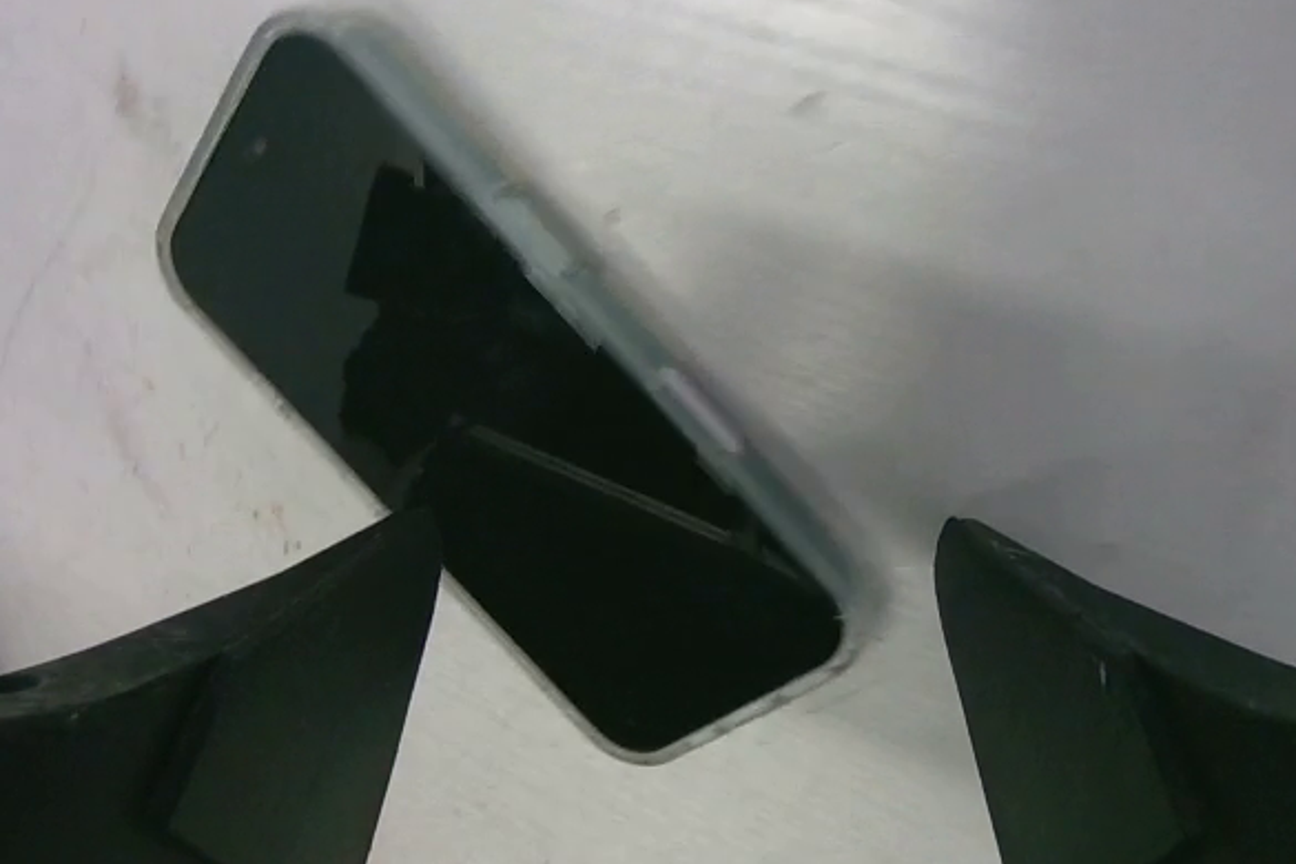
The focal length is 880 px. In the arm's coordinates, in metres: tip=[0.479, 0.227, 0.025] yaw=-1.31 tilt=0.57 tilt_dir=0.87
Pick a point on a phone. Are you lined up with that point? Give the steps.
Phone: at (351, 238)
Going straight down, the gripper lands at: (710, 501)
Offset right in the picture ≈ -0.070 m
Offset up in the picture ≈ 0.044 m
Picture right, in the arm's axes = (cos(yaw), sin(yaw)) = (cos(-1.31), sin(-1.31)) = (0.258, -0.966)
Picture up, in the arm's axes = (-sin(yaw), cos(yaw)) = (0.966, 0.258)
Move = offset right × picture right + offset up × picture up = -0.070 × (0.258, -0.966) + 0.044 × (0.966, 0.258) = (0.024, 0.079) m
Goal = tip + move = (0.479, 0.227) + (0.024, 0.079) = (0.503, 0.306) m
Distance to move = √(0.024² + 0.079²) = 0.083 m
Lined up (within 0.02 m)? 0.083 ≥ 0.02, so no
